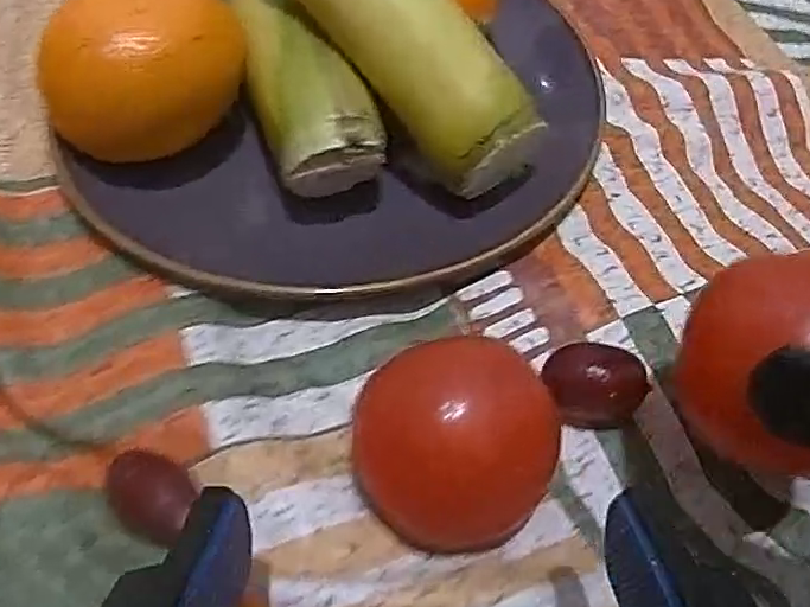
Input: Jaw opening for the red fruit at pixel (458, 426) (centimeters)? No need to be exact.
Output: about 4 cm
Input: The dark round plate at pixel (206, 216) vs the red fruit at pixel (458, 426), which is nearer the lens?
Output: the red fruit
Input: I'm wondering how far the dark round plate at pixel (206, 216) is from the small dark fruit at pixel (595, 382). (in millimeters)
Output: about 120 mm
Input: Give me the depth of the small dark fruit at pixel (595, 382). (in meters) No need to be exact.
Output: about 0.18 m
